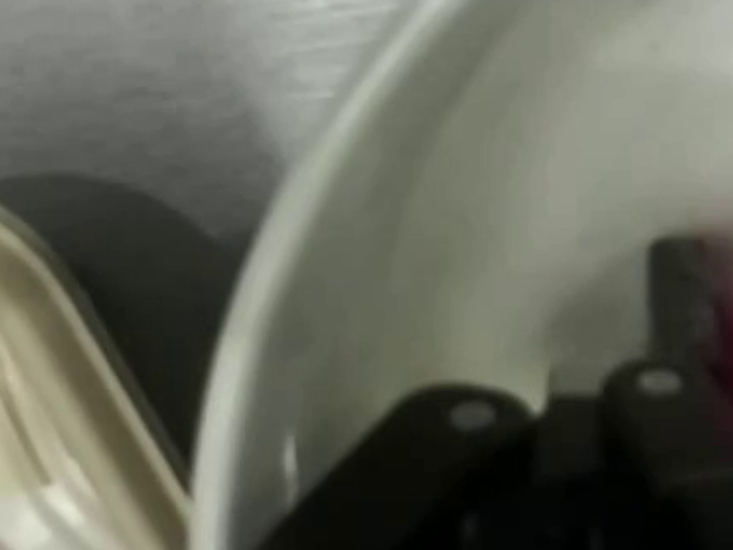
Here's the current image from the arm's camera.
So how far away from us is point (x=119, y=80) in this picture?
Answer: 18.8 cm
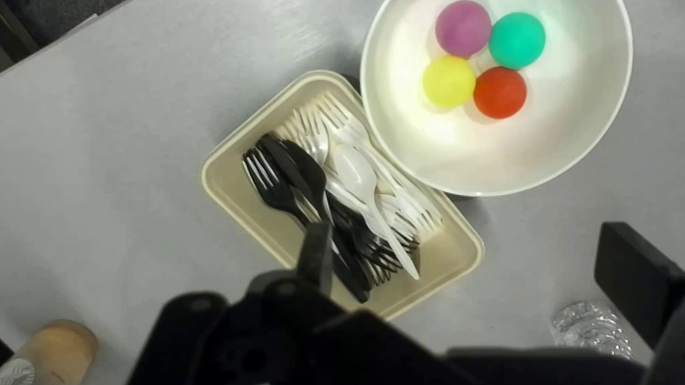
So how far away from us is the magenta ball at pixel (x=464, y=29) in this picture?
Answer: 33.6 cm
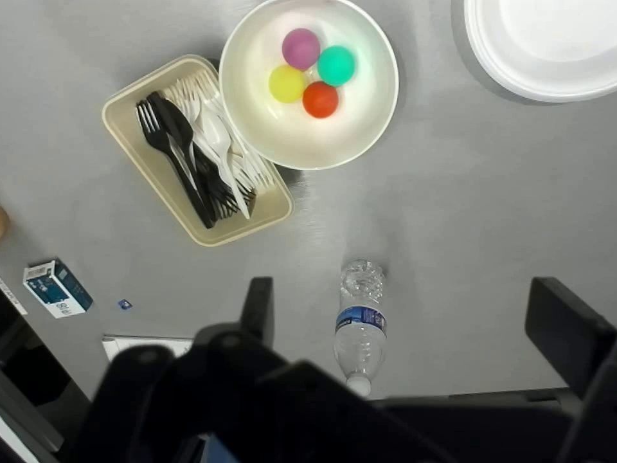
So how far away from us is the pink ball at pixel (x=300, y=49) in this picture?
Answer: 47.1 cm
